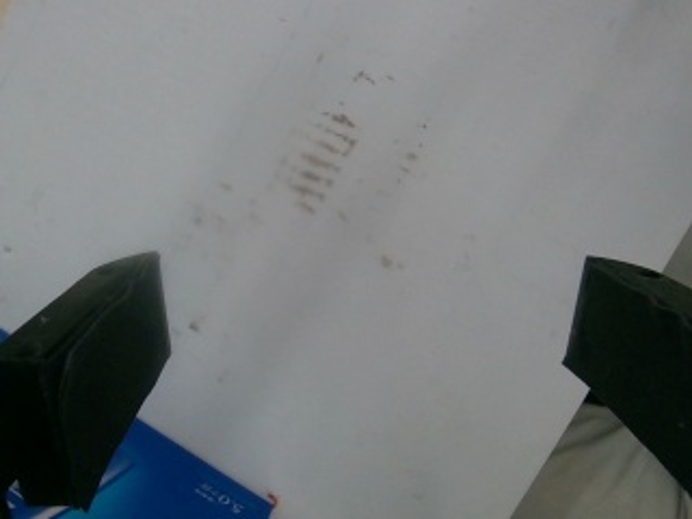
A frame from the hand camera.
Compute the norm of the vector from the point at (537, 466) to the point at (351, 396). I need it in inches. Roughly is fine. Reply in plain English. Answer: It's about 5 inches.
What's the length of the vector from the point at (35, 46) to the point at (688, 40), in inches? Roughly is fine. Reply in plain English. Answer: Just about 18 inches.
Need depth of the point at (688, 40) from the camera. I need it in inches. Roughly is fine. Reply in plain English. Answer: Approximately 13 inches.
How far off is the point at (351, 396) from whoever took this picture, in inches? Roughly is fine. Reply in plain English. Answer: 13 inches, roughly.
